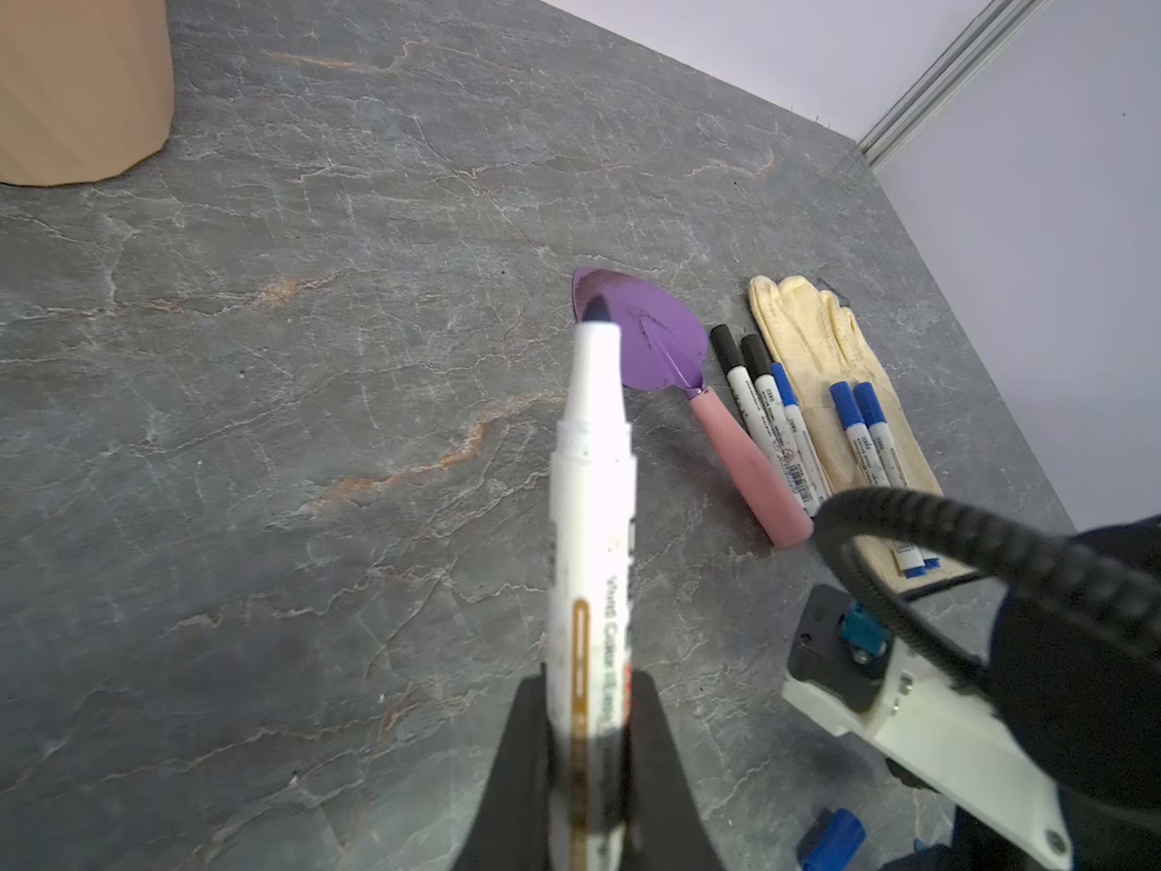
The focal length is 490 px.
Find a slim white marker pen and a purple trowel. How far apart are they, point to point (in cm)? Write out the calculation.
Slim white marker pen: at (596, 609), depth ≈ 7.2 cm
Purple trowel: at (663, 334), depth ≈ 29.9 cm
Gap in the image plane ≈ 9.4 cm
Depth gap = 29.9 - 7.2 = 22.7 cm
Distance = √(gap in the image plane² + depth gap²) = √(9.4² + 22.7²) = 24.6 cm
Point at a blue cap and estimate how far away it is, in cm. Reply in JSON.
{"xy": [847, 409], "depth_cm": 36.8}
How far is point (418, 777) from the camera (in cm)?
18.1
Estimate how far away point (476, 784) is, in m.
0.187
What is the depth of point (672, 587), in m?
0.259
